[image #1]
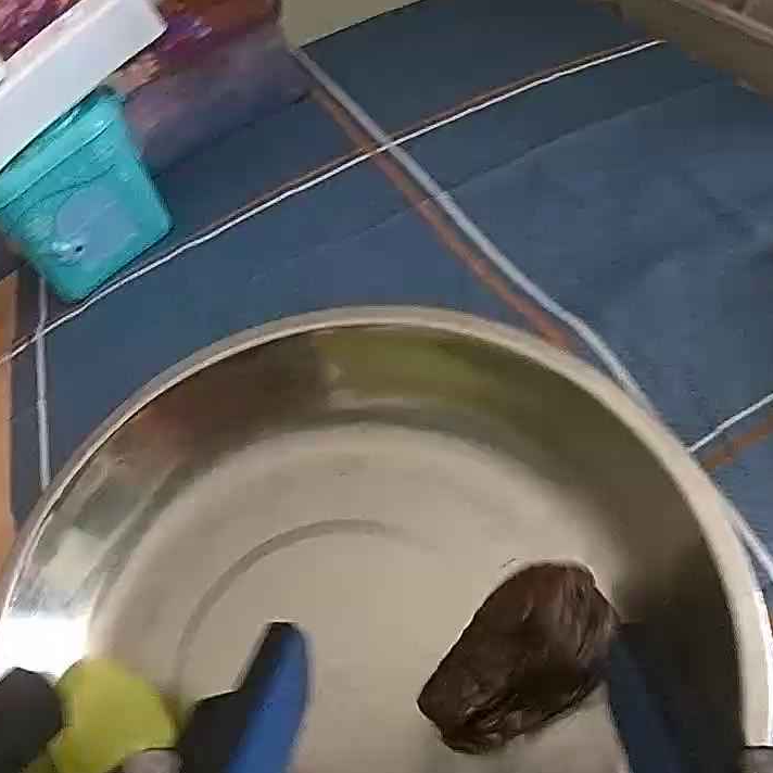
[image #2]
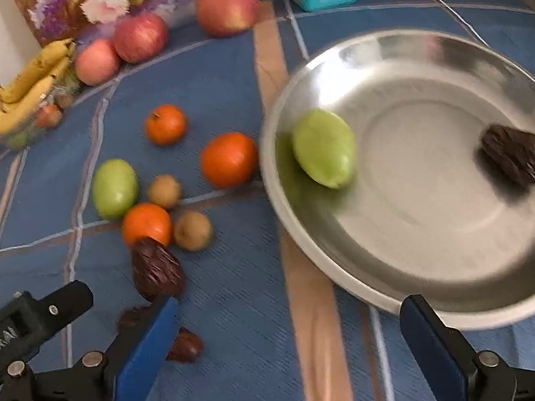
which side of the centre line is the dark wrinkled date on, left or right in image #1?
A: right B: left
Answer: A: right
